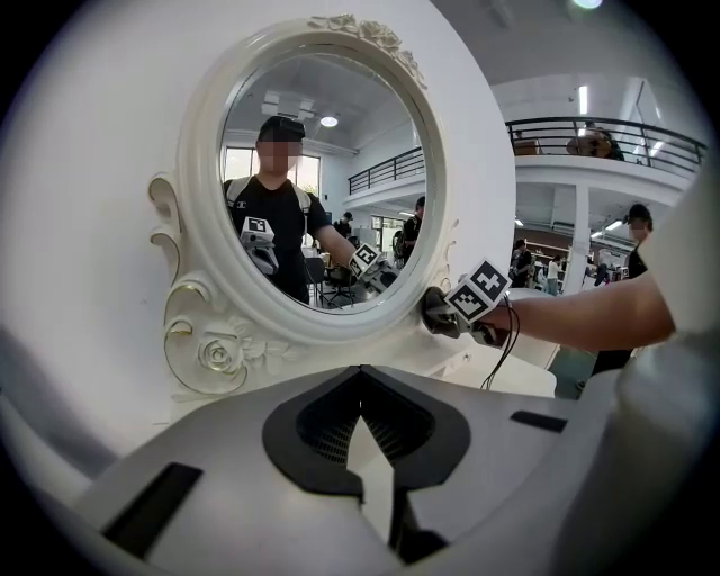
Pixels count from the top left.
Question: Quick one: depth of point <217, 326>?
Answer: 18.3 centimeters

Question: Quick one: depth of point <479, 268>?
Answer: 23.6 centimeters

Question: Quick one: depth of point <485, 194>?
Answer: 55.3 centimeters

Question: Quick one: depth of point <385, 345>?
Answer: 38.6 centimeters

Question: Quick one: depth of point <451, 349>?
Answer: 39.5 centimeters

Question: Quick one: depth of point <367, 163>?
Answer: 524.2 centimeters

